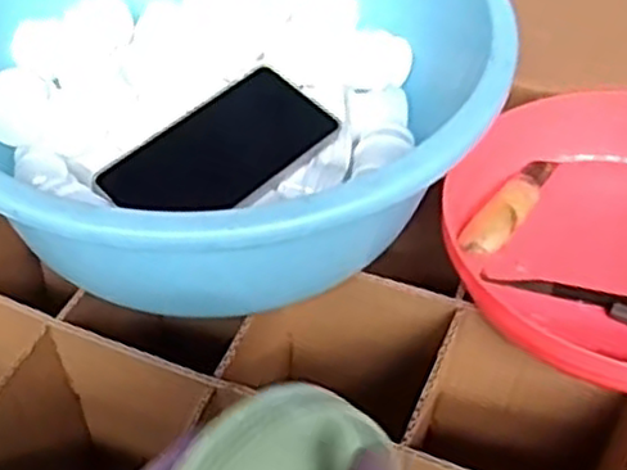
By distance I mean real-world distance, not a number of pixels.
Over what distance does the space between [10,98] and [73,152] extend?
5.6 centimetres

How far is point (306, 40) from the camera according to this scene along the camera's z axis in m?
0.650

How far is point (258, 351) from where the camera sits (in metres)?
0.625

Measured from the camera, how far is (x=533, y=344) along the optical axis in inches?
20.93

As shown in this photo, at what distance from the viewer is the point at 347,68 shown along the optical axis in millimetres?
638

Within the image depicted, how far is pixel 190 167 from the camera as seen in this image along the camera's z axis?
1.738 feet

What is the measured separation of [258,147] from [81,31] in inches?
7.01

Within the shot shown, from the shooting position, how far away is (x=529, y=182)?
606mm

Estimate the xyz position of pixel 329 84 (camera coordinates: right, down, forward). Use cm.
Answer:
(0.8, -10.8, 62.5)

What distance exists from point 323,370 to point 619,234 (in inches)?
8.85

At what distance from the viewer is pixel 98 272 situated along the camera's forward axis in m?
0.503

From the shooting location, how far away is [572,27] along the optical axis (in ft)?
2.910

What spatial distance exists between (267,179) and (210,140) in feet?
0.148

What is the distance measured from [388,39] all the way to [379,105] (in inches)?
2.11

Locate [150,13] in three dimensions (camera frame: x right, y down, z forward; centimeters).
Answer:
(-12.3, -16.3, 62.5)

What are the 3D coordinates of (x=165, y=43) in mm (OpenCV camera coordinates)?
(-113, -142, 628)

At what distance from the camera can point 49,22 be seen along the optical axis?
60.4cm
